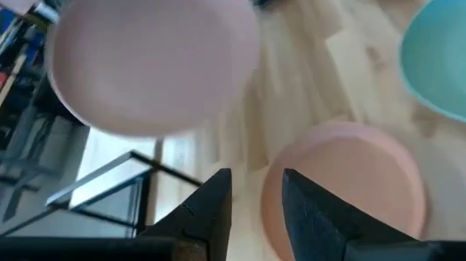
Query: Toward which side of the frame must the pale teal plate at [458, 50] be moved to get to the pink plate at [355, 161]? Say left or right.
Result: left
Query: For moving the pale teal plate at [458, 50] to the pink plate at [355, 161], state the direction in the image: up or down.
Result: down
